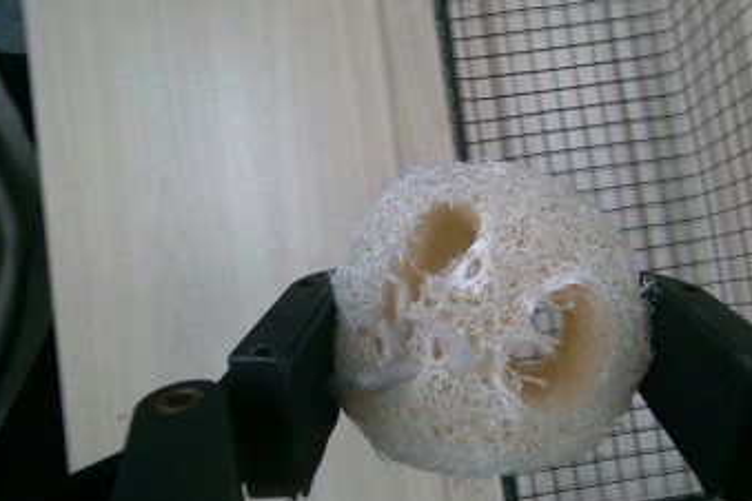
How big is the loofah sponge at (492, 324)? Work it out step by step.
Physical size ≈ 4.8 cm
Edge pixels: (492, 162), (492, 471)
Apparent size = 471 - 162 = 309 px
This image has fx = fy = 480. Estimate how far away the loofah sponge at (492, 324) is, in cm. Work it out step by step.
Distance = focal length · physical size / apparent size = 480 · 4.8 / 309 = 7.5 cm
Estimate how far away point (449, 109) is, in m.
0.29
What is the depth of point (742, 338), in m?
0.07
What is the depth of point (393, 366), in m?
0.07
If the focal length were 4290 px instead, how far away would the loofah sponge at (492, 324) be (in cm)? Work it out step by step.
Distance = focal length · physical size / apparent size = 4290 · 4.8 / 309 = 66.6 cm
